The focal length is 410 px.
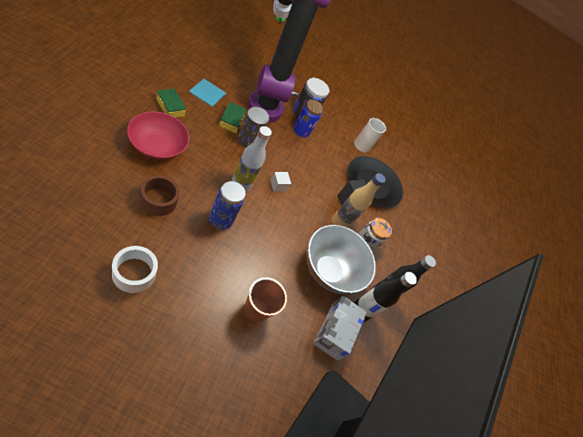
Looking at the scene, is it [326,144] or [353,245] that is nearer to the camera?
[353,245]

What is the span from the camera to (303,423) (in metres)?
0.90

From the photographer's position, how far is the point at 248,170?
1086 mm

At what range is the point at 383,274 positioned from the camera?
120.5cm

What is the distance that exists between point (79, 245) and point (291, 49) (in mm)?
776

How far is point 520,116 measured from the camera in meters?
2.06

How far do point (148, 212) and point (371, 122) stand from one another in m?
0.82

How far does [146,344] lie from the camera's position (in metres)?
0.87

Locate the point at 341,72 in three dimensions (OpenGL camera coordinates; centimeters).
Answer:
(20.4, 60.1, -167.0)

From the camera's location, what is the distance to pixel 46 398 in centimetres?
76.0

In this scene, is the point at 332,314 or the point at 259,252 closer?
the point at 332,314

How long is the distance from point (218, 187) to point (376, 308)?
0.54 meters

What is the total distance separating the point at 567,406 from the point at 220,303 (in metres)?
1.07

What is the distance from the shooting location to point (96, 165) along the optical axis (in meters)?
1.04

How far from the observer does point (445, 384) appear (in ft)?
2.14

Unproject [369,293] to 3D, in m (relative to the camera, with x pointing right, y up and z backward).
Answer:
(0.198, -0.191, -1.033)

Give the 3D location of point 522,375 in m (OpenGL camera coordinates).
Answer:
(0.683, -0.465, -1.201)

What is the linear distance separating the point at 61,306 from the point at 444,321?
0.80 metres

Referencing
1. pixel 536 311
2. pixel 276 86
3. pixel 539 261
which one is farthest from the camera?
pixel 536 311

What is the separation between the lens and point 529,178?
177.9 centimetres

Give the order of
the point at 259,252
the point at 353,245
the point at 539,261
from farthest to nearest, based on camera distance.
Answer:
the point at 353,245 → the point at 259,252 → the point at 539,261

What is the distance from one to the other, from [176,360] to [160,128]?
0.65m
